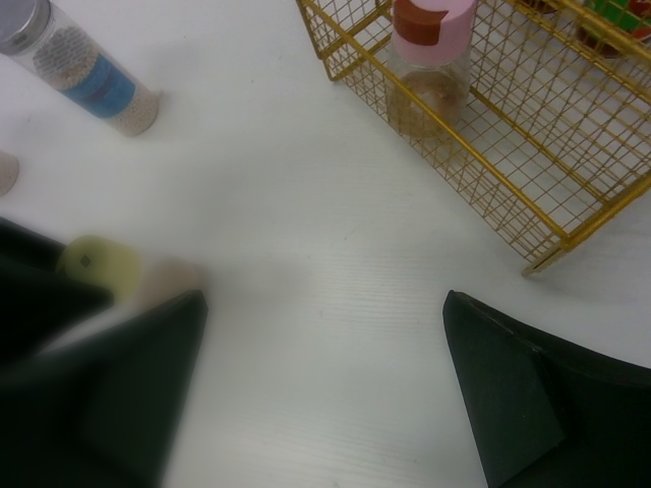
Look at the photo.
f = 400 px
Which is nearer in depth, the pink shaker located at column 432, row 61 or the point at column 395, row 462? the pink shaker located at column 432, row 61
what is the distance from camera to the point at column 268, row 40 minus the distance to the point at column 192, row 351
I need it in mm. approximately 289 mm
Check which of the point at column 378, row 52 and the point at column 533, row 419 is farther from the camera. the point at column 378, row 52
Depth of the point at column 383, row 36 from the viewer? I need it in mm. approximately 390 mm
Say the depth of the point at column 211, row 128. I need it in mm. approximately 415 mm
